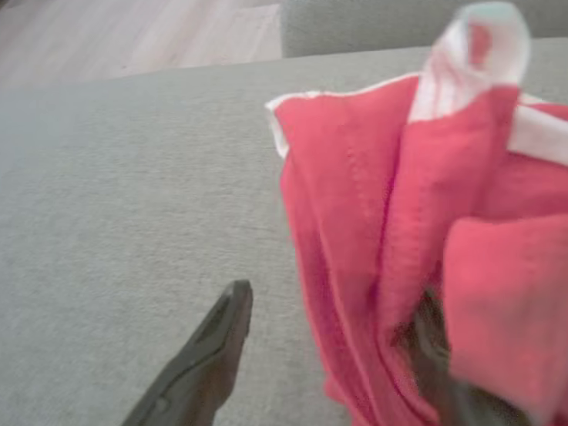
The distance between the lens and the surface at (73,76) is 1312 mm.
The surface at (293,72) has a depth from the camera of 258 mm.
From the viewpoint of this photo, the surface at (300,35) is 458 mm away.
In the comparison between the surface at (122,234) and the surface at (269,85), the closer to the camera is the surface at (122,234).
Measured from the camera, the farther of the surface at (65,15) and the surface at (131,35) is the surface at (65,15).
